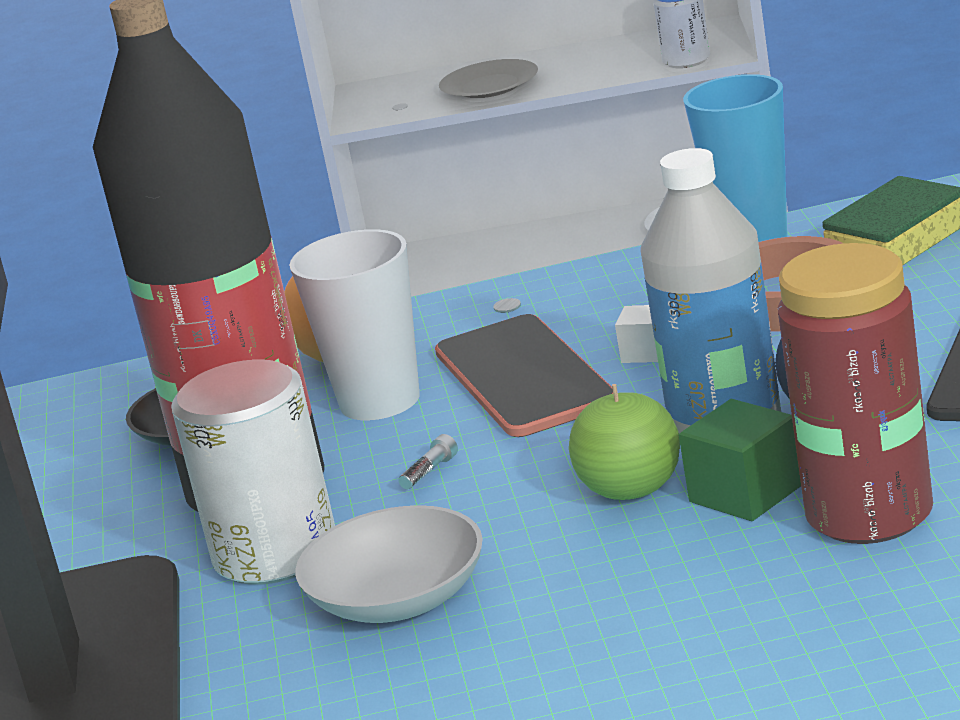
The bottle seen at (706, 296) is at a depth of one hundred thirty-five centimetres.
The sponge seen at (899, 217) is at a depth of one hundred fifty-seven centimetres.
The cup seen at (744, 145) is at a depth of one hundred fifty-eight centimetres.
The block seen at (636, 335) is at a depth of one hundred fifty centimetres.
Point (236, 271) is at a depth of one hundred thirty-six centimetres.
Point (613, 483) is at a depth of one hundred thirty-three centimetres.
